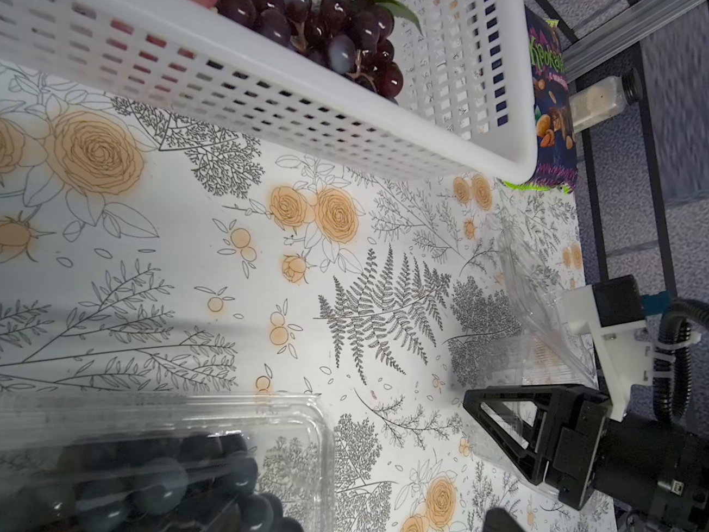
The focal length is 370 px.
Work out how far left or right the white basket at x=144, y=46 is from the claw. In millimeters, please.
Close to 80mm to the left.
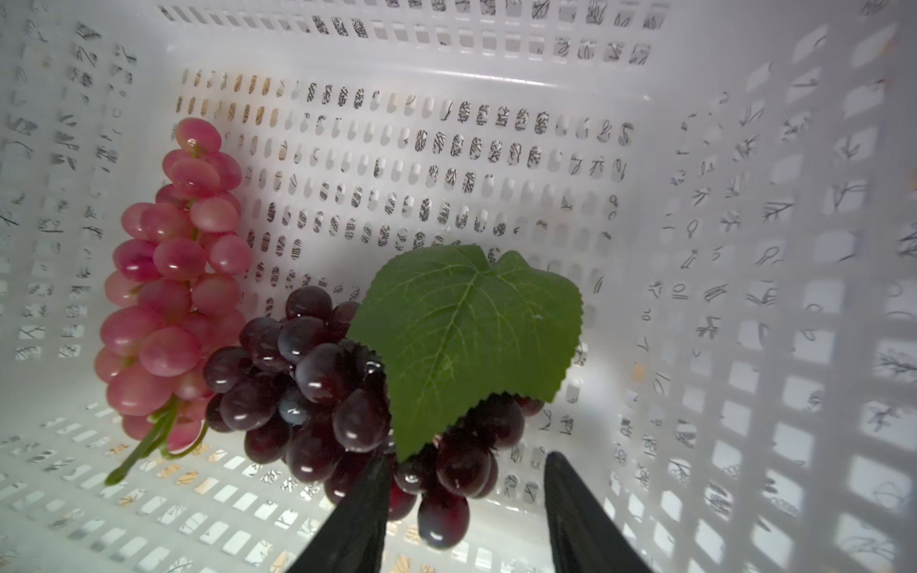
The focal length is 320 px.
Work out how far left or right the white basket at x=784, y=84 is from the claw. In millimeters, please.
Close to 93mm to the right.
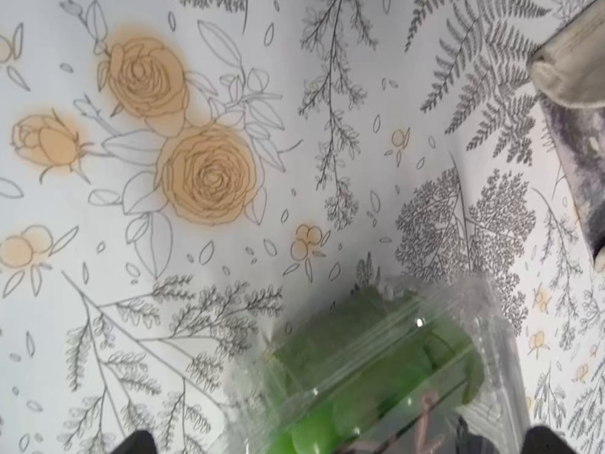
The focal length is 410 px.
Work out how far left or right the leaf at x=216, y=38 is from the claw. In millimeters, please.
Close to 47mm to the left.
